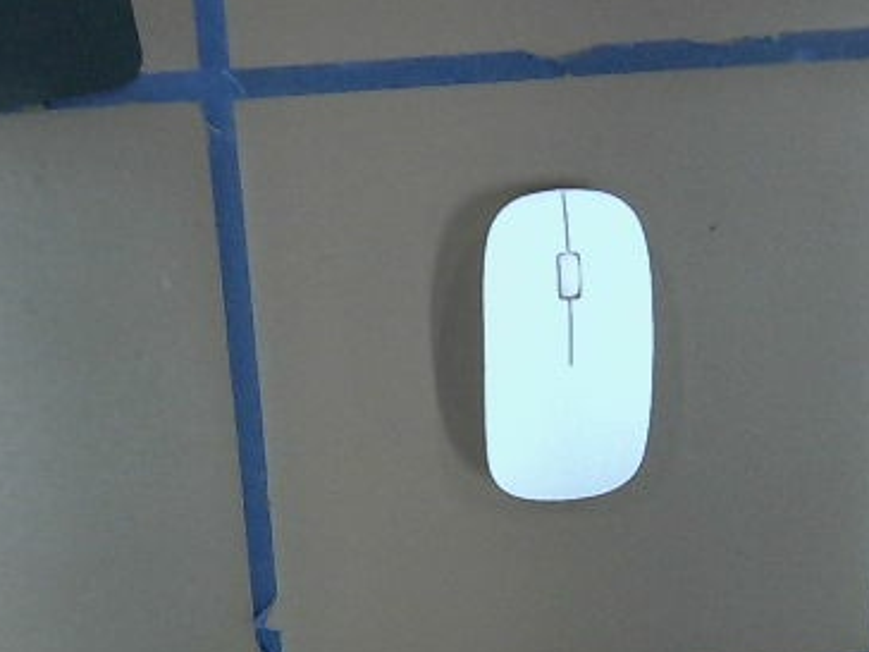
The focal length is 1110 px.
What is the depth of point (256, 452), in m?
0.38
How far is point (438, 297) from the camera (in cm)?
36.9
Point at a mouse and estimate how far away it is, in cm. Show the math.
Pixel: (564, 254)
Endpoints: (568, 189), (568, 500)
Size in the image = 500 − 189 = 311 px
True size ≈ 10.4 cm
Depth = focal length × true size / size in the image = 1110 × 10.4 / 311 = 37.1 cm
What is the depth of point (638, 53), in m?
0.35
